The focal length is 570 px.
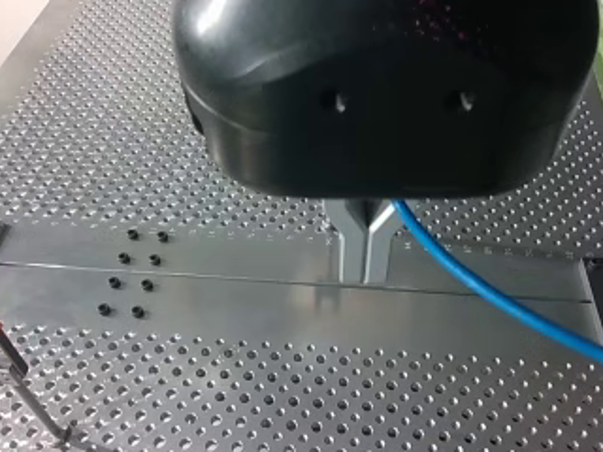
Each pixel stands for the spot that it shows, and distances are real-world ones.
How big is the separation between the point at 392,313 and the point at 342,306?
4.7 cm

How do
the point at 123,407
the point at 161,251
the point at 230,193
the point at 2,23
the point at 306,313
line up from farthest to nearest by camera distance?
1. the point at 2,23
2. the point at 230,193
3. the point at 161,251
4. the point at 306,313
5. the point at 123,407

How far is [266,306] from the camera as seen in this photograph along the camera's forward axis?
525 millimetres

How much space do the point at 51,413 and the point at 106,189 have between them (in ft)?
0.83

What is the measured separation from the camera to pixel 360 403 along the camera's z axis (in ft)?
1.51

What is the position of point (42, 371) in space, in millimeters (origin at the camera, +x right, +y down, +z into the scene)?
(-217, 123, 486)

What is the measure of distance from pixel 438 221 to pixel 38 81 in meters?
0.54

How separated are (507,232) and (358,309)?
0.18 meters

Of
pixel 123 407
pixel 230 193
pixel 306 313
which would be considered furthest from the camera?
pixel 230 193

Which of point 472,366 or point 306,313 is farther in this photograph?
point 306,313

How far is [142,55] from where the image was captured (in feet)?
2.64

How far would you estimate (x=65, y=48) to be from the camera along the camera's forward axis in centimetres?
81.5

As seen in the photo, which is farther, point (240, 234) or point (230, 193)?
point (230, 193)

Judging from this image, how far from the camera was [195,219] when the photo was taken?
0.60 m

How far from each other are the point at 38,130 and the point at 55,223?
15.8cm

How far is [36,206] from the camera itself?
61.3 centimetres

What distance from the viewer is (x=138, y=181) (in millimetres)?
638

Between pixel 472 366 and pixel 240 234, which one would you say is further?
pixel 240 234

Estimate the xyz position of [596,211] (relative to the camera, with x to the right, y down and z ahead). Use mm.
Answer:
(314, -15, 603)

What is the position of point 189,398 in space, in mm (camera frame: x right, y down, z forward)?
(-91, 141, 466)

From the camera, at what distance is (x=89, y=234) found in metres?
0.59

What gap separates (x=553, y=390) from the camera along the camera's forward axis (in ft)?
1.53

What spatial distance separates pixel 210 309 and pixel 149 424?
113 mm
